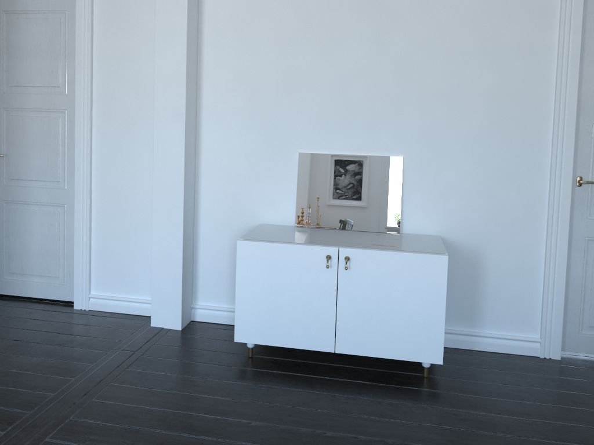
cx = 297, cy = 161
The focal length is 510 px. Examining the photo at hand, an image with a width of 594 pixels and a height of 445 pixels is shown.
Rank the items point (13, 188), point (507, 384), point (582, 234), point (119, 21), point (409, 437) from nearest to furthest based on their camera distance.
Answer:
point (409, 437), point (507, 384), point (582, 234), point (119, 21), point (13, 188)

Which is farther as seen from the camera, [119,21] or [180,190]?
[119,21]

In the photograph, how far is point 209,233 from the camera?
11.9 feet

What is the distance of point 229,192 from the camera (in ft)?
11.8

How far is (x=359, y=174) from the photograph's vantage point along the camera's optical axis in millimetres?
3391

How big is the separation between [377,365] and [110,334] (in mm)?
1750

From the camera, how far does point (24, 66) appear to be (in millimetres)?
3887

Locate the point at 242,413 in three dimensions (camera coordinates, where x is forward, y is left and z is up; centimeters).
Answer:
(249, 27, -123)

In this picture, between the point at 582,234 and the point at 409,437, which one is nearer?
the point at 409,437

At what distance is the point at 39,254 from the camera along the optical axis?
13.0 feet

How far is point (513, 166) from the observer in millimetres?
3231

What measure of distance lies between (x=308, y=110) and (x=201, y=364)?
172cm

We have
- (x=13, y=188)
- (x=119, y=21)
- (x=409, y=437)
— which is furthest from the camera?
(x=13, y=188)

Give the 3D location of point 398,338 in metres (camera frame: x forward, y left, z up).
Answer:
(2.86, -0.57, -0.99)

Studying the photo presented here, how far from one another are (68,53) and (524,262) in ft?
11.5

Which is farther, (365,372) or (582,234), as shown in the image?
(582,234)

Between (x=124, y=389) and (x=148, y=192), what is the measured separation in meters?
1.42

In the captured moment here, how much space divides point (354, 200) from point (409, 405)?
4.18 feet

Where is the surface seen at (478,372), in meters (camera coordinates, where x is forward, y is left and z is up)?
(3.00, -1.07, -1.24)

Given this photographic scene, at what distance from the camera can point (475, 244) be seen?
330 centimetres

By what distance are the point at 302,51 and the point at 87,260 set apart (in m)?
2.19

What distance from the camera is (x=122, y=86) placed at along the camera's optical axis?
3.69 meters

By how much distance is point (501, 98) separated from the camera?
3.22 metres
